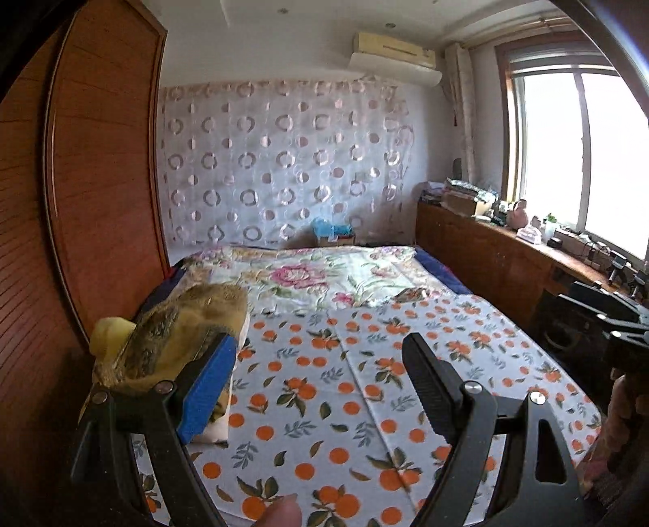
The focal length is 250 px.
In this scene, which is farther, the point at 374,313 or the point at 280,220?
the point at 280,220

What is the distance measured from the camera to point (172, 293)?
0.93 meters

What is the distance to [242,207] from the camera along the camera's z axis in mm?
2003

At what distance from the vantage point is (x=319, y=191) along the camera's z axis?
6.774 feet

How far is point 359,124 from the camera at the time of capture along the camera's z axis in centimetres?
186.0

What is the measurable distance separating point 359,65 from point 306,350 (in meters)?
2.25

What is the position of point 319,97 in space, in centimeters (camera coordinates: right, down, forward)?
(1.8, -146.7, 172.3)

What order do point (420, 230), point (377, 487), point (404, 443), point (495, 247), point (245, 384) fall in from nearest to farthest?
point (377, 487) < point (404, 443) < point (245, 384) < point (495, 247) < point (420, 230)

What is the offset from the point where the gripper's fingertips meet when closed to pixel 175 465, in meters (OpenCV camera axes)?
(-0.036, 0.014, -0.088)

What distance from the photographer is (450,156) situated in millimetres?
2069

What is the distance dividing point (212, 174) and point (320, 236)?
1055mm

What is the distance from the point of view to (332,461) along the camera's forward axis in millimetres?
207

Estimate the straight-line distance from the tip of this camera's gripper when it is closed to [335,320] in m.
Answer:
0.32

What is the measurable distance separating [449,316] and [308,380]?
12.04 inches

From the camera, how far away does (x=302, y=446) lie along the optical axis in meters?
0.22

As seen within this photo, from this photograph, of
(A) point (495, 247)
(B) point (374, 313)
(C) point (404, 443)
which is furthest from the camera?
(A) point (495, 247)

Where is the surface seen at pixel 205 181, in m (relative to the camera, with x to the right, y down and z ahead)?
(-0.939, -0.774, 1.852)

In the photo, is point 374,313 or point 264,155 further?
point 264,155

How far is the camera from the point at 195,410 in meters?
0.07

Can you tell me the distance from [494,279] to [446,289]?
2.095 ft

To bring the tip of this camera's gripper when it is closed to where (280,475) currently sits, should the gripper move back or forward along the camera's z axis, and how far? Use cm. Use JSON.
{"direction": "forward", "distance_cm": 5.9}

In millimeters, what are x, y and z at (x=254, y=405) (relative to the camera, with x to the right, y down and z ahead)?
(-78, 161, 272)

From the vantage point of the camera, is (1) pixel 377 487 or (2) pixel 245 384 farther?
(2) pixel 245 384

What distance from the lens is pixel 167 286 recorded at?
101.4cm

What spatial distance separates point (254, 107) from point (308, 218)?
3.536 ft

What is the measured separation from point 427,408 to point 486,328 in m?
0.43

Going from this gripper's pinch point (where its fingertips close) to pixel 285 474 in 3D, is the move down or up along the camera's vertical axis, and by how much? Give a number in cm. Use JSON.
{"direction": "down", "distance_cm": 16.6}
